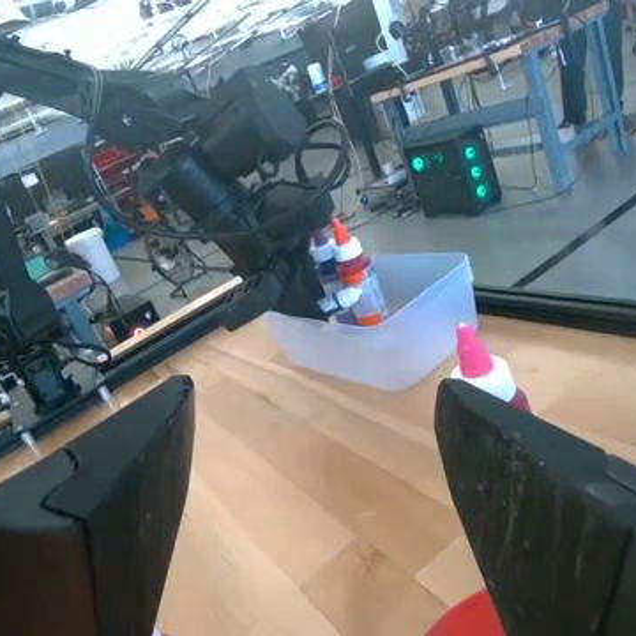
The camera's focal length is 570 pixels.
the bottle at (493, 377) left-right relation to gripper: Right
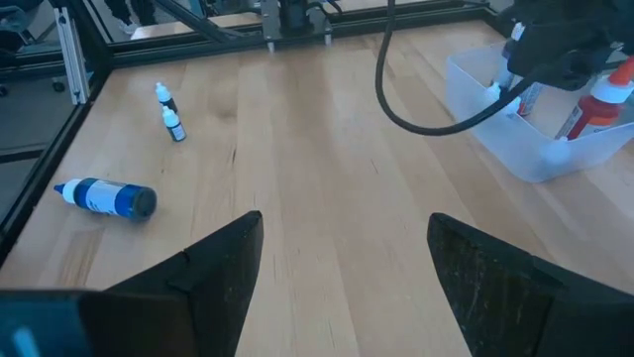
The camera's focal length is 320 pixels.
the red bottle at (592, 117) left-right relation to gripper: Right
